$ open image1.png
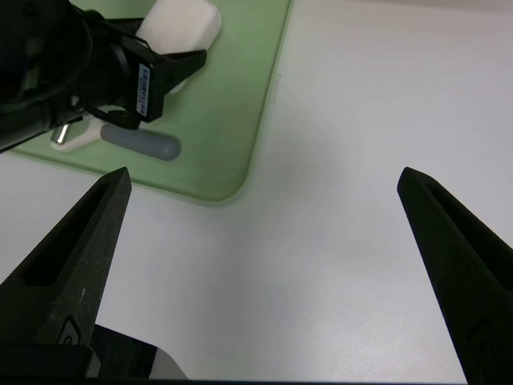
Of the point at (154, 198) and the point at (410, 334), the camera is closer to the point at (410, 334).
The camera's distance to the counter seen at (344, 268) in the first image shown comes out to 31.4 cm.
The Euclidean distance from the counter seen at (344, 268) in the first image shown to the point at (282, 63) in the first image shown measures 20.3 cm.
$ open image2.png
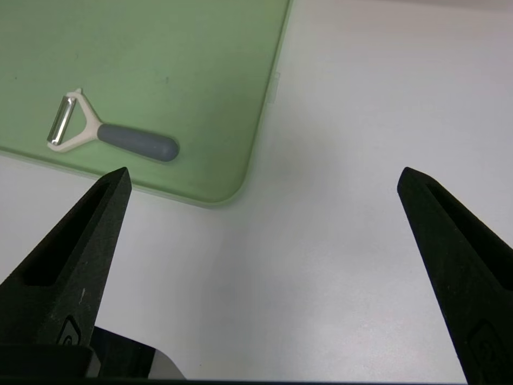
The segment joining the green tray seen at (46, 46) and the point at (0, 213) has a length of 19.3 cm.
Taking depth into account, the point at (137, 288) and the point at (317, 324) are 17.2 cm apart.
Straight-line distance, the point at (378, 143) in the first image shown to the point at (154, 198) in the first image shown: 21.8 cm.
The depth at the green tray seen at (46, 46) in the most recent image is 37.8 cm.
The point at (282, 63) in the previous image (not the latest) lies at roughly 34.7 cm from the camera.
